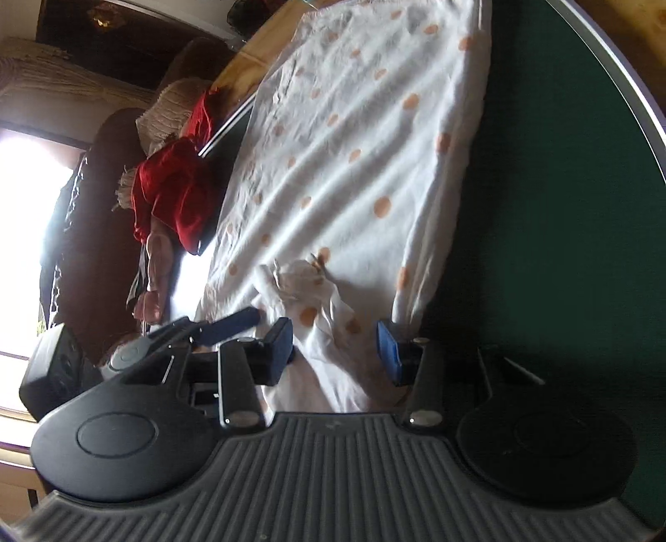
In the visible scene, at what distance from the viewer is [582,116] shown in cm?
10.5

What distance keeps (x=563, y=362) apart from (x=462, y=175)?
0.106m

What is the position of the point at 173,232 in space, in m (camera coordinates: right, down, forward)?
(-0.291, -0.048, 0.508)

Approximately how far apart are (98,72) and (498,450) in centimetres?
318.8

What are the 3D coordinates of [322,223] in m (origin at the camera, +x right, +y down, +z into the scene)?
(-0.009, -0.025, 0.225)

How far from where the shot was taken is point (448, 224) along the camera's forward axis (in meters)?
0.151

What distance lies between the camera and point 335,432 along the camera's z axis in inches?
2.13

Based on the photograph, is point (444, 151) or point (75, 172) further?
point (75, 172)

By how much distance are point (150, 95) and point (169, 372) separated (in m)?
2.871

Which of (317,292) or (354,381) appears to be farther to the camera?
(317,292)

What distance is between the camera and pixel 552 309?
0.364 feet

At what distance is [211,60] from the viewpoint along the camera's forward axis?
124.1 centimetres

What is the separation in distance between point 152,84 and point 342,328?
2.981 meters

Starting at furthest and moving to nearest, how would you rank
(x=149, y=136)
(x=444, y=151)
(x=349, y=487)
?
(x=149, y=136) → (x=444, y=151) → (x=349, y=487)

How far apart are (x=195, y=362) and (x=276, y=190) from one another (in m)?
0.214

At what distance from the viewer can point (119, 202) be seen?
124.5 centimetres

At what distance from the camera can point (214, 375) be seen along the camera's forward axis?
0.270ft

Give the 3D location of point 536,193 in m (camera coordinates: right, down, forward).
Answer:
(0.095, -0.031, 0.124)

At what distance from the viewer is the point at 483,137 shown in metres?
0.147

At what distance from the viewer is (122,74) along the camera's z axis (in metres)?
1.903

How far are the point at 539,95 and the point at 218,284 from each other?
0.328 meters

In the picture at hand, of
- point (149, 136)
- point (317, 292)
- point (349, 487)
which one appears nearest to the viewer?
point (349, 487)

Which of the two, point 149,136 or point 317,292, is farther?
point 149,136
